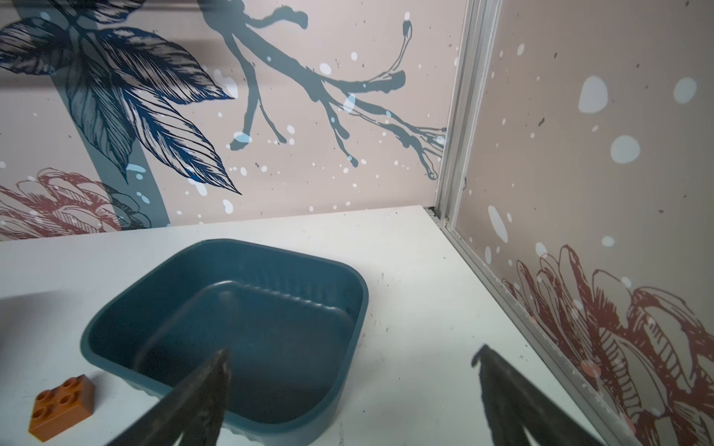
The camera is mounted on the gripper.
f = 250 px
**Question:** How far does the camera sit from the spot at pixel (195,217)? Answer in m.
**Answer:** approximately 0.500m

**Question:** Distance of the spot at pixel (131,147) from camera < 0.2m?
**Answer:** no

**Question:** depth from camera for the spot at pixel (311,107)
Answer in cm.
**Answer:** approximately 44.9cm

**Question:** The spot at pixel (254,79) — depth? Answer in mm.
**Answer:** approximately 417mm

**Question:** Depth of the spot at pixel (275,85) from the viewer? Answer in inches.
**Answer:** approximately 16.8in

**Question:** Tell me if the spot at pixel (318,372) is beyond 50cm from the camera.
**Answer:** no

